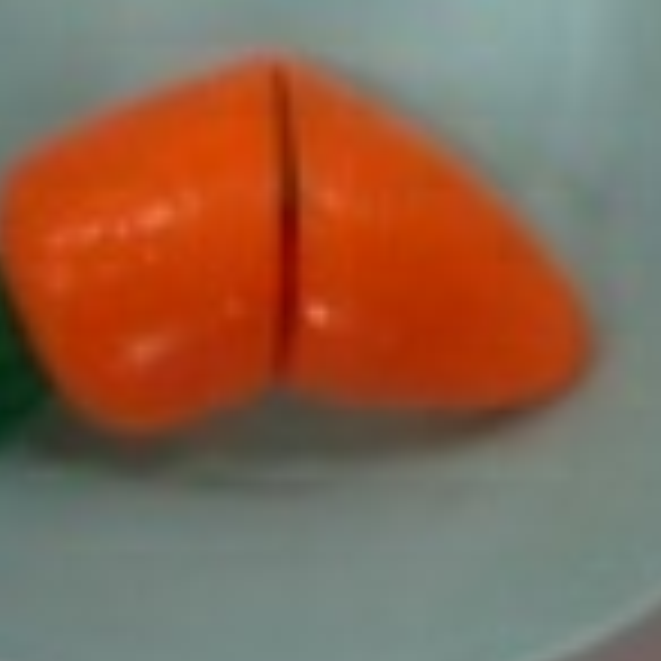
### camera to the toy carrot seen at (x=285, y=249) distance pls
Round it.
5 inches

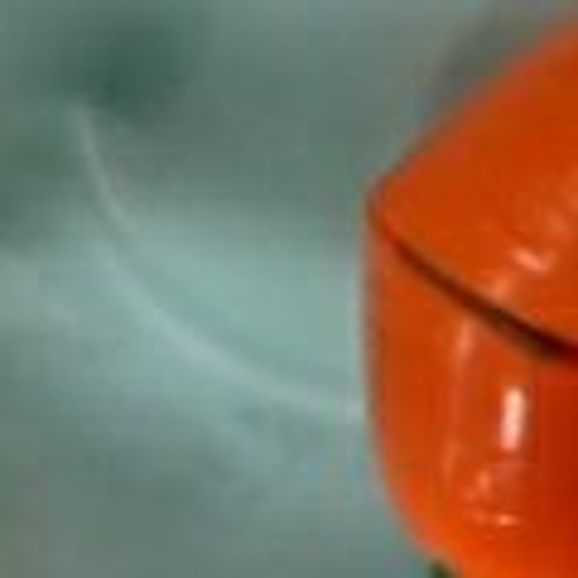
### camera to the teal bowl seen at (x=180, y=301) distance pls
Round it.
4 inches

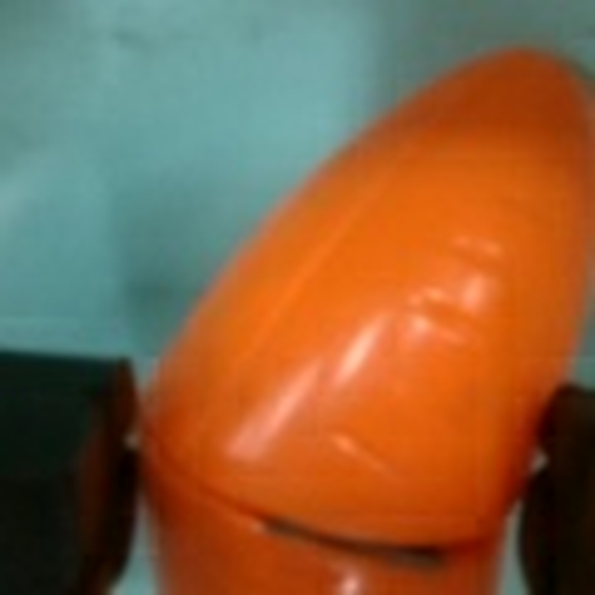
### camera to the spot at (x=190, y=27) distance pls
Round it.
3 inches

